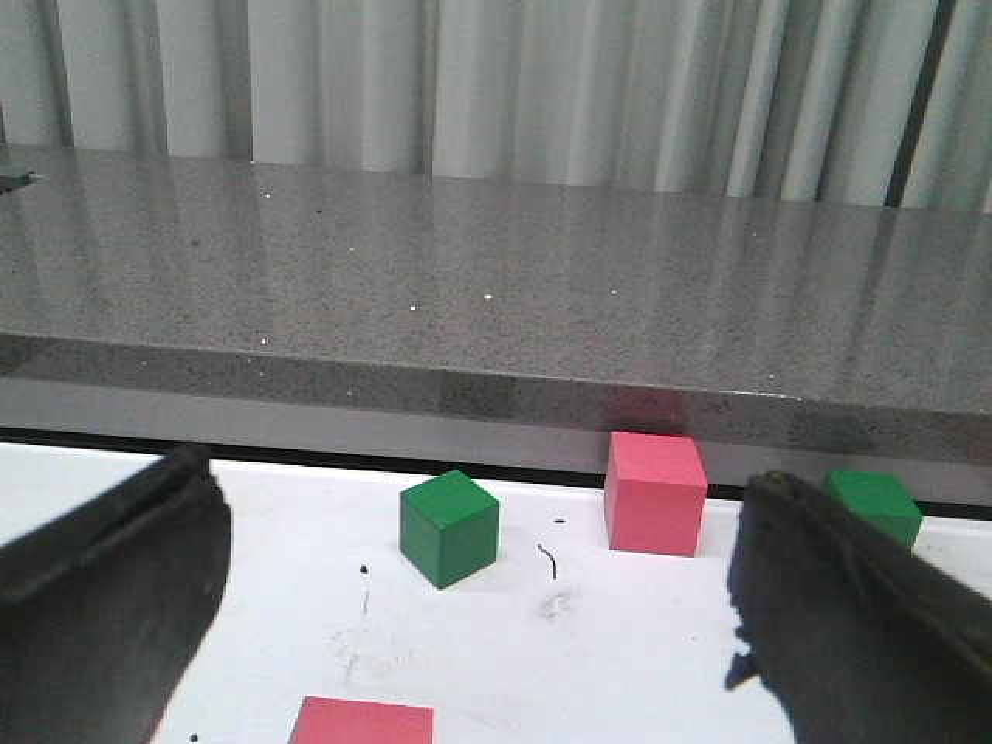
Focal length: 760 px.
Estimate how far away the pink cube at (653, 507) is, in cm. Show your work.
True span ~ 8.2 cm
Opposite edges: (650, 553), (660, 435)
Apparent span = sqrt((660 - 650)**2 + (553 - 435)**2) = 118 px
Depth = focal length * true span / apparent span = 760 * 8.2 / 118 = 52.8 cm
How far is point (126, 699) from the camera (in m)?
0.08
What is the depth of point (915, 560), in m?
0.08
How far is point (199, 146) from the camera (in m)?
1.16
